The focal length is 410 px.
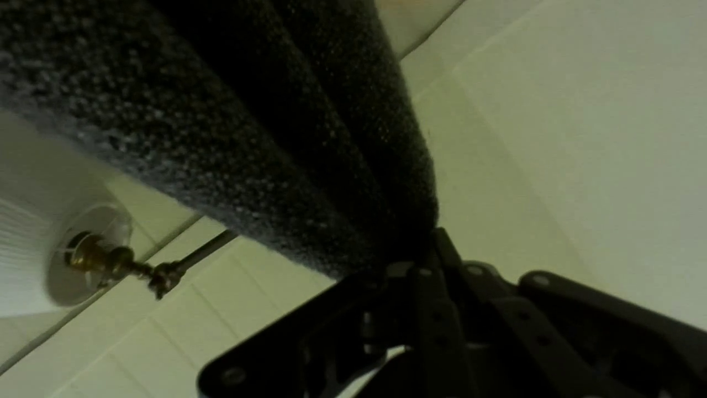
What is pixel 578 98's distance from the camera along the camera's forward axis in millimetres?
622

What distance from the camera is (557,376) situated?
7.5cm

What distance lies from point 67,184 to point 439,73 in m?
0.63

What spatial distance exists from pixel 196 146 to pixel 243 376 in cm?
5.9

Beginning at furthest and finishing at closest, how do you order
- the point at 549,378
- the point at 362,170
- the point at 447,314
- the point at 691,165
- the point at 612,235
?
the point at 612,235 → the point at 691,165 → the point at 362,170 → the point at 447,314 → the point at 549,378

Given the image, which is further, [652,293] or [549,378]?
[652,293]

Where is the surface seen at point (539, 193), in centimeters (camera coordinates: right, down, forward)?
(37.5, -1.5, 82.6)

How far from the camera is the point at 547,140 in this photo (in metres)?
0.72

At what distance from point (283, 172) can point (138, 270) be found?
0.40 metres

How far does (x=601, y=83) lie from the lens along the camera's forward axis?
1.907 feet

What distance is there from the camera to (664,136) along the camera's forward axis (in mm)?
569

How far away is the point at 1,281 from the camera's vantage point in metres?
0.39

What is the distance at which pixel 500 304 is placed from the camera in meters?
0.10

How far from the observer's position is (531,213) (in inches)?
32.52

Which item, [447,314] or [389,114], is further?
[389,114]

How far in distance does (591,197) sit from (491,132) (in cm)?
21.4

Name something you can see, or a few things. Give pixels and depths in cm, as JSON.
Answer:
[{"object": "blanket", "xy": [249, 126], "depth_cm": 11.4}]

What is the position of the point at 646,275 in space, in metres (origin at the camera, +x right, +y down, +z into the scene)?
(0.542, 0.138, 0.757)
